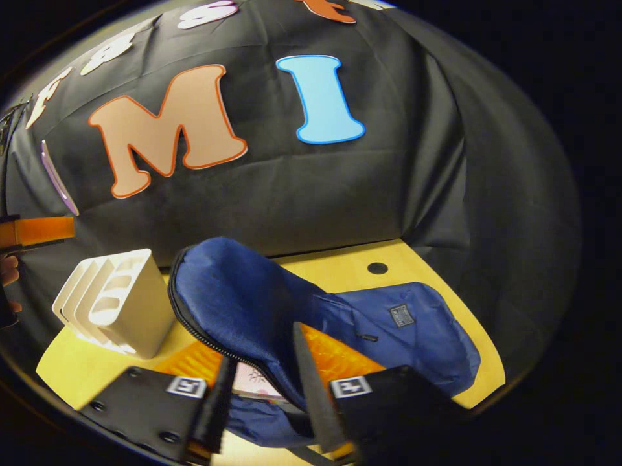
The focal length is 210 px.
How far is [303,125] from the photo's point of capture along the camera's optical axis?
403 mm

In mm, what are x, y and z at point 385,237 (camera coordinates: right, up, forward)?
(231, -13, 614)

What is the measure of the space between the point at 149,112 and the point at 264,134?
0.282m

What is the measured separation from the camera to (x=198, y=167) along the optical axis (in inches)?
15.57

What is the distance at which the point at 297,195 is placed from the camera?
49.0 centimetres

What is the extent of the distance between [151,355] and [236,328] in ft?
1.274

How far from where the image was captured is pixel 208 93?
0.310 m

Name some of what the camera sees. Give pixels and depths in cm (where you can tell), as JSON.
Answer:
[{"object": "wooden table", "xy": [72, 369]}, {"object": "white bookshelf", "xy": [118, 303], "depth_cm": 23.9}, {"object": "pink-and-white book", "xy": [256, 381]}, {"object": "blue schoolbag", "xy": [403, 336], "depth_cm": 26.6}]

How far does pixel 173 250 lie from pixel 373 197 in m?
0.590

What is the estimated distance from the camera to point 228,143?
38.6 cm

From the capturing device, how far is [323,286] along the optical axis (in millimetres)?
476

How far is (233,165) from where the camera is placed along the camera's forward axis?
417mm

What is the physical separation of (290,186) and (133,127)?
0.422m

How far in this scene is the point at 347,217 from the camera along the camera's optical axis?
54.6cm

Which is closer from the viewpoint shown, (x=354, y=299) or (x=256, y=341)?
(x=256, y=341)

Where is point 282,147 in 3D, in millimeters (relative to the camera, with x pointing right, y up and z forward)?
(-55, 217, 422)

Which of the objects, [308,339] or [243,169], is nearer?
[308,339]

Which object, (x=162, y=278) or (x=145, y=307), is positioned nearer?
(x=145, y=307)
